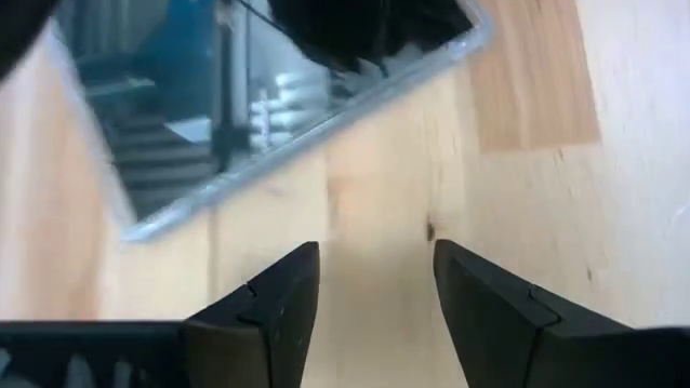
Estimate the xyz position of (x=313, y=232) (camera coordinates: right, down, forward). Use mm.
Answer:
(-12, 15, 133)

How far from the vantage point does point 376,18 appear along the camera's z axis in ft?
0.464

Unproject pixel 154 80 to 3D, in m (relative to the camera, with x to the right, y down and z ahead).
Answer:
(-0.083, -0.049, 0.152)

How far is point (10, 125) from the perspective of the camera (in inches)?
6.28

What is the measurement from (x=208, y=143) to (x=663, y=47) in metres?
0.178

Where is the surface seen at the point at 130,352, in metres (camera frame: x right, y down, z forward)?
(-0.022, 0.016, 0.035)

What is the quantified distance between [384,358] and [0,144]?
19.2 centimetres

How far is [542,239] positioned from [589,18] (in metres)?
0.088

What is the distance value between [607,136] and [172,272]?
6.78 inches

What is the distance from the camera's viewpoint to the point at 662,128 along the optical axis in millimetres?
123

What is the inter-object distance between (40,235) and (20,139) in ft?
0.151

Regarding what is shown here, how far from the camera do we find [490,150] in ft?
0.425

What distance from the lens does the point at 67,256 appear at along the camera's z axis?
14.6cm

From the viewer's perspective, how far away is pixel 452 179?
12.9cm

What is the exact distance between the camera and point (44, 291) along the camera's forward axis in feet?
0.473

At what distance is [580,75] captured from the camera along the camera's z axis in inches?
5.12

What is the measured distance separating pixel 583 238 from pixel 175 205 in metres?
0.154

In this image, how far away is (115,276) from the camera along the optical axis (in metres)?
0.141
